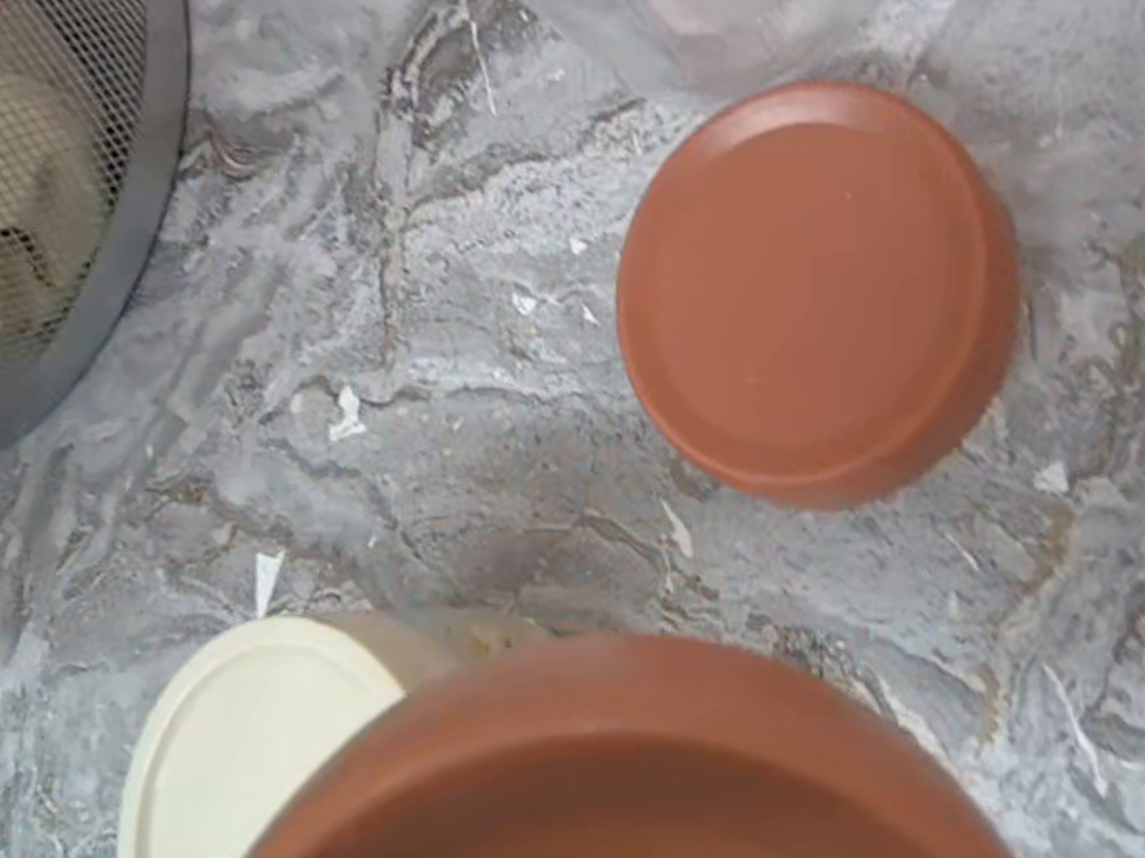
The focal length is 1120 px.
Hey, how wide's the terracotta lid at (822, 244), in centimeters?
8.1 centimeters.
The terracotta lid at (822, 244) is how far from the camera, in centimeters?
23.2 centimeters.
